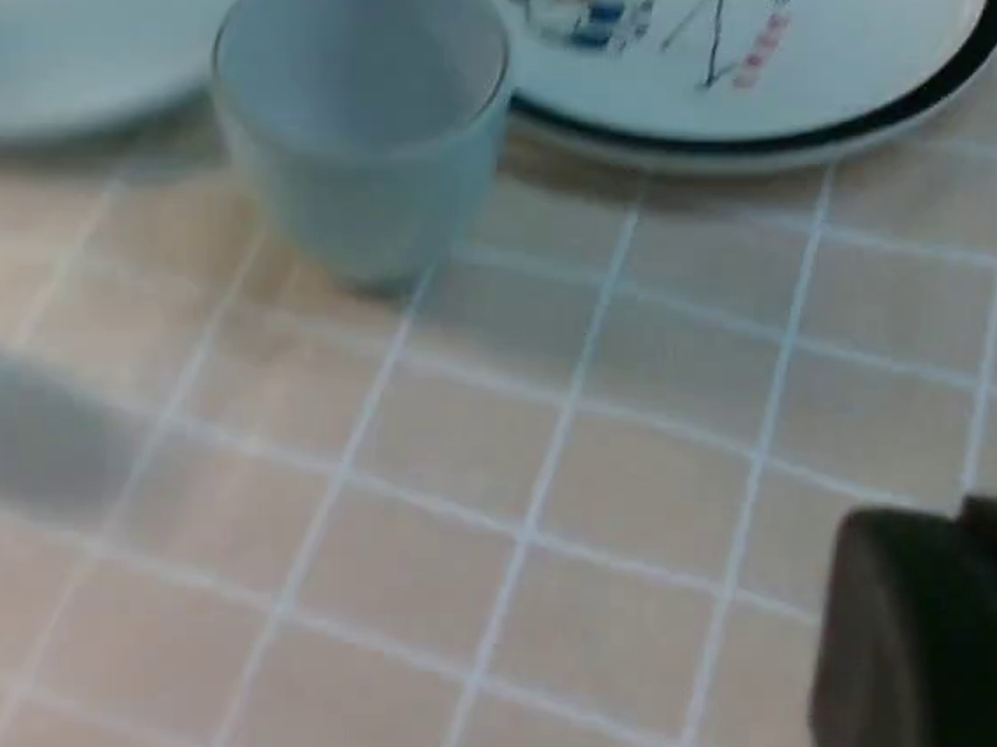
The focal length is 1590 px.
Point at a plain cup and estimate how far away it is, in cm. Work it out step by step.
Position in the image: (363, 39)
Edge pixels: (219, 123), (506, 123)
Apparent size = 506 − 219 = 287 px
Real size ≈ 6.8 cm
Depth = focal length × real size / apparent size = 1590 × 6.8 / 287 = 37.7 cm
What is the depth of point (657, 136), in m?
0.435
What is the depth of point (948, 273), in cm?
42.9
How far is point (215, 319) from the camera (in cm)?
42.8
